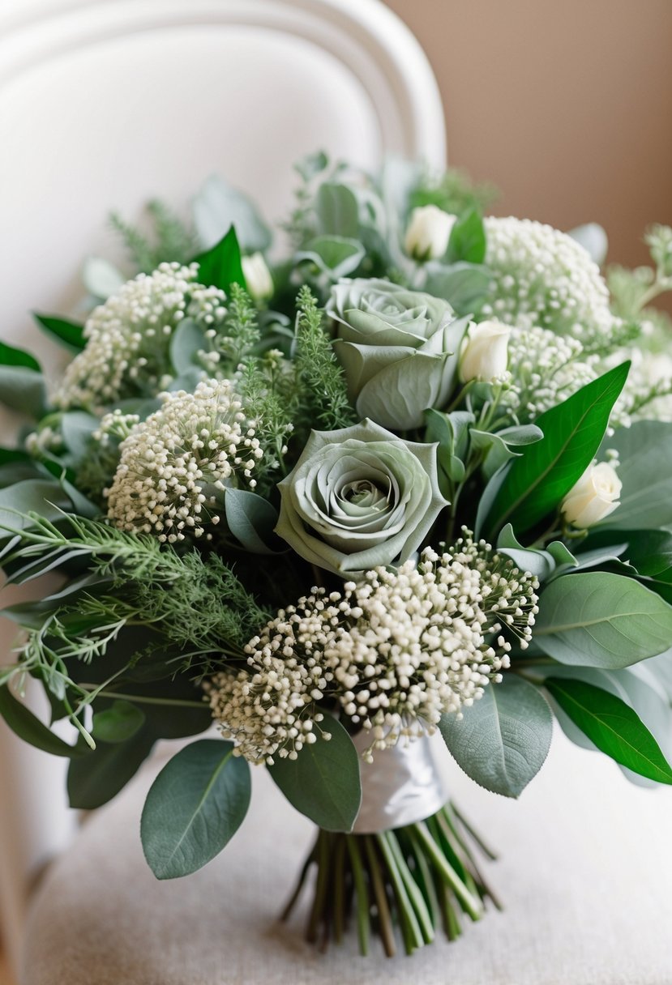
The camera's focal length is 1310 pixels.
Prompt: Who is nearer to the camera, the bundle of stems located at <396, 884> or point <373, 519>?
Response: point <373, 519>

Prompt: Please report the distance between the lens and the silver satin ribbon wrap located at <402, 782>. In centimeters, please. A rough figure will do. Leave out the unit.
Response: 55

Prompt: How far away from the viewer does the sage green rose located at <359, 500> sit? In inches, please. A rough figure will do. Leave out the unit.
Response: 18

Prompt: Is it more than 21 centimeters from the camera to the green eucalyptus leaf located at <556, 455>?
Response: yes

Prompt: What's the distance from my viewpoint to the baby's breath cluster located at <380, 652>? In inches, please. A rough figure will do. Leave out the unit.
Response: 18

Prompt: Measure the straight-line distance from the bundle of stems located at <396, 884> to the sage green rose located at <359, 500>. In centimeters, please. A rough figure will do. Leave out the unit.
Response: 19

